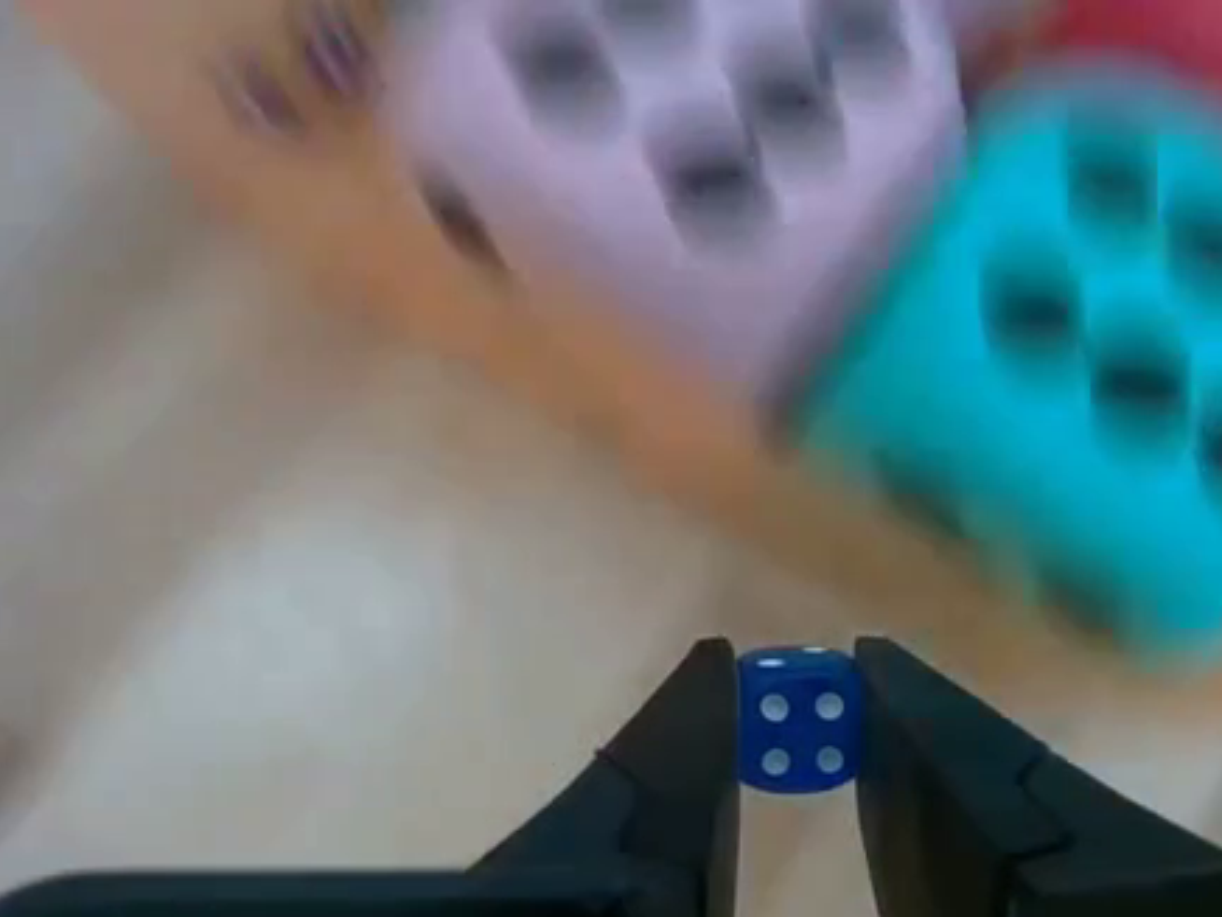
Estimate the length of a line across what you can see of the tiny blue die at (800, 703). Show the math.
Real size ≈ 1.6 cm
Edge pixels: (800, 651), (800, 792)
Apparent size = 792 - 651 = 141 px
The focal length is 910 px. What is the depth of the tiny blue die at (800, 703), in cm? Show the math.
Depth = focal length * real size / apparent size = 910 * 1.6 / 141 = 10.3 cm
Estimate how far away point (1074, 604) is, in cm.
14.4
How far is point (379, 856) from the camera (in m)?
0.18
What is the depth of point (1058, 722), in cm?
20.3
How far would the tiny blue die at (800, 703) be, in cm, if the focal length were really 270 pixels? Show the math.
Depth = focal length * real size / apparent size = 270 * 1.6 / 141 = 3.1 cm
